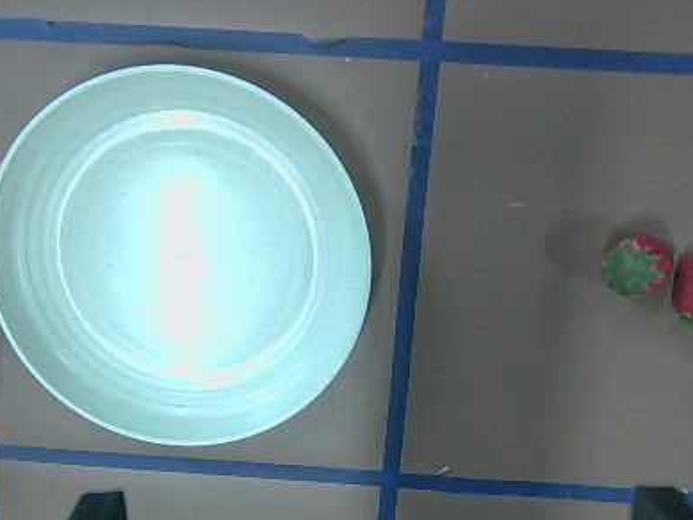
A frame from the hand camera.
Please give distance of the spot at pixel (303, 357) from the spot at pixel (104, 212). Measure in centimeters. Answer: 12.8 centimeters
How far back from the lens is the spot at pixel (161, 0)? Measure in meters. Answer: 0.409 meters
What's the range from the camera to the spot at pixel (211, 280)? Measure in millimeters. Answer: 437 millimeters
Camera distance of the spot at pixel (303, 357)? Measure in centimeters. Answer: 43.7 centimeters
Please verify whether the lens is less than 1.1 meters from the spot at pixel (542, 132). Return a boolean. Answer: true
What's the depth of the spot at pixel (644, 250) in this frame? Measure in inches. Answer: 16.2 inches
